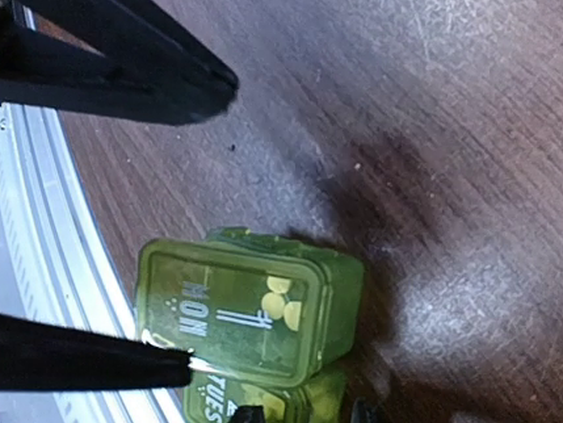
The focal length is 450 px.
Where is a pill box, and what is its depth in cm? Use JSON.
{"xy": [264, 306], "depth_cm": 8.7}
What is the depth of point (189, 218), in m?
0.150
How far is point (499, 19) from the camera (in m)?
0.088
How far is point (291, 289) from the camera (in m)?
0.086
